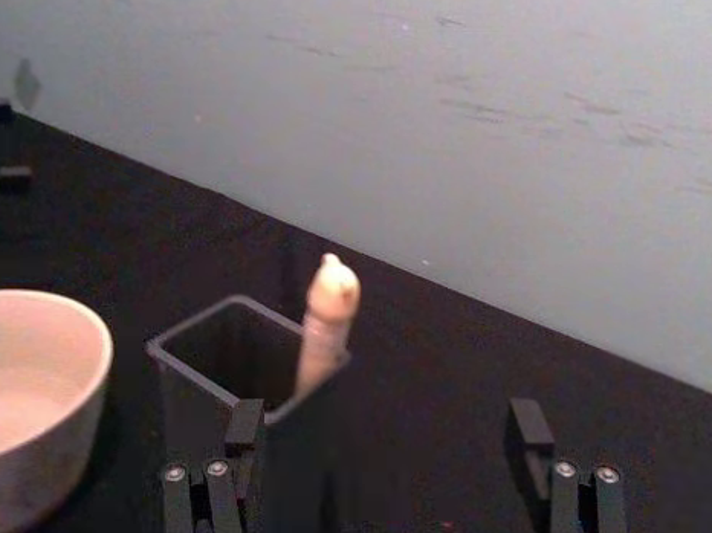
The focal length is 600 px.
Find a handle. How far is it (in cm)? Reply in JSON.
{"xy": [327, 327], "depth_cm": 21.5}
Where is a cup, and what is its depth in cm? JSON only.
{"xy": [12, 474], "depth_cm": 25.1}
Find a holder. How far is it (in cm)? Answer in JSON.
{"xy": [217, 367], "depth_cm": 26.4}
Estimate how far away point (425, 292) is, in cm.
51.4
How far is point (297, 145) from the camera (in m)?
0.584
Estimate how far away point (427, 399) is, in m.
0.397
